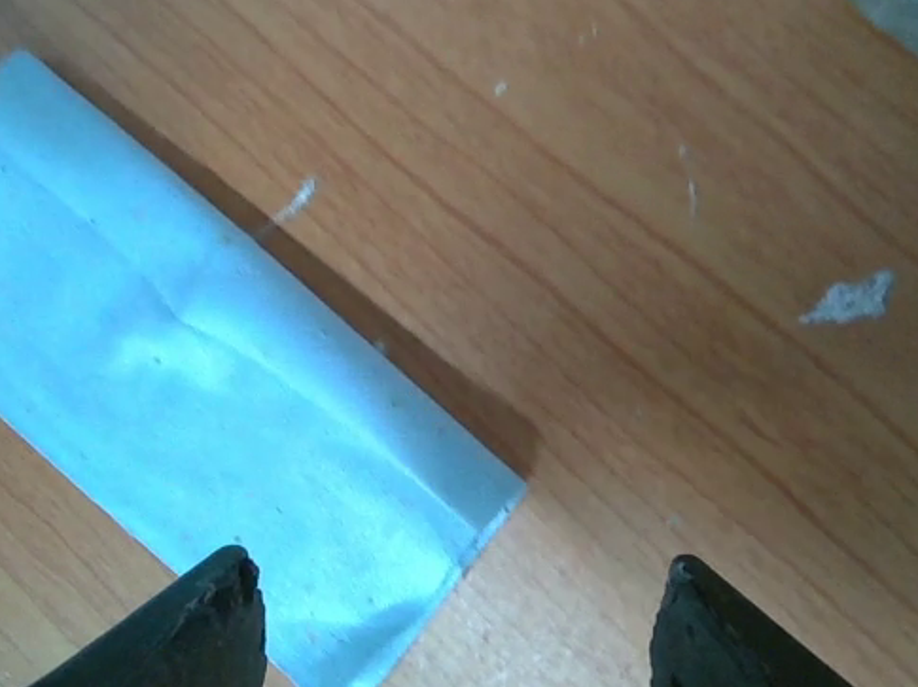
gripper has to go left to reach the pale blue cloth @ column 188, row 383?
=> Yes.
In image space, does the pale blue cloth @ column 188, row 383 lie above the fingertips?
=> Yes.
